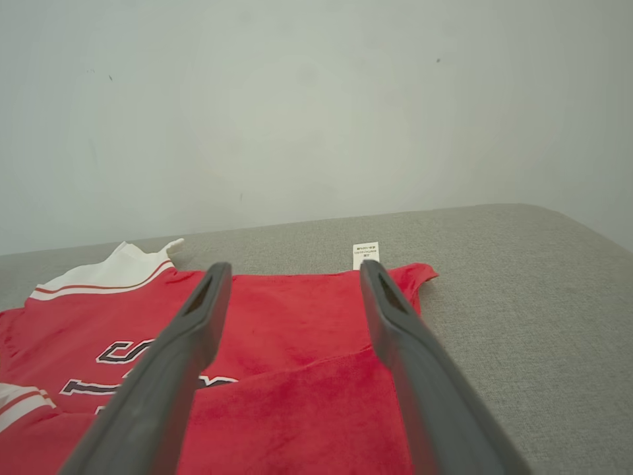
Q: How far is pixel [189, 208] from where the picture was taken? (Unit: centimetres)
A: That's 65.8 cm.
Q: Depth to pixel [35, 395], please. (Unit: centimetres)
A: The camera is 20.4 cm from pixel [35, 395].
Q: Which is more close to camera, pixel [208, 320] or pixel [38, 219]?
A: Closer: pixel [208, 320]
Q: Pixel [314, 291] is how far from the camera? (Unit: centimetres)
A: It's 30.5 cm away.
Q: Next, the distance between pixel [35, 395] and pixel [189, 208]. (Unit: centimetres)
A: I get 48.9 cm.
